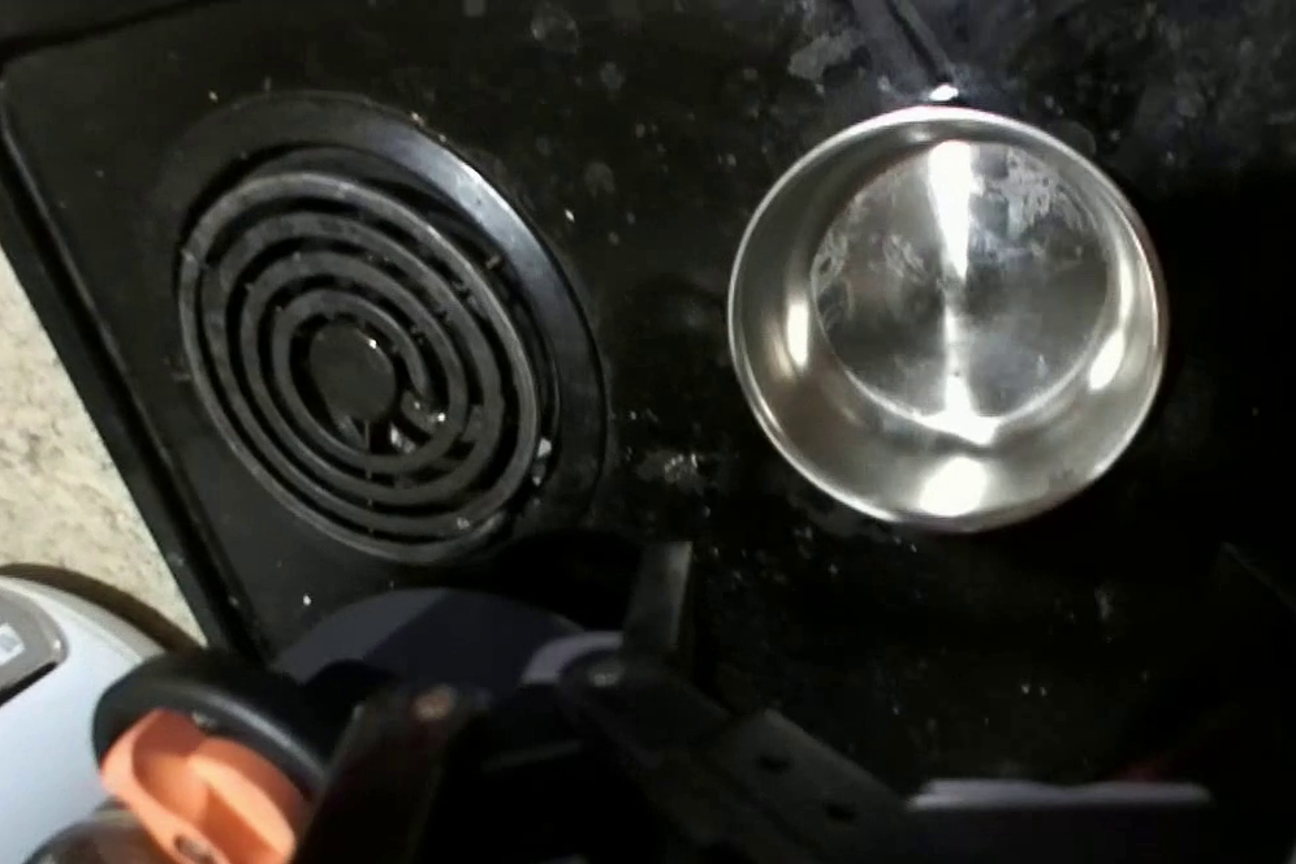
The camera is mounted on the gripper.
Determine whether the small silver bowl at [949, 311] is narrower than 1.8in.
No.
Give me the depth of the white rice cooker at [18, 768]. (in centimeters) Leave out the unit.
44.2
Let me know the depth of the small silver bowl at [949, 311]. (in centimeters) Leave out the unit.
28.3
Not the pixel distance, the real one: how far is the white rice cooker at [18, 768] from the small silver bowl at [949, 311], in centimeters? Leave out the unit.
46.9
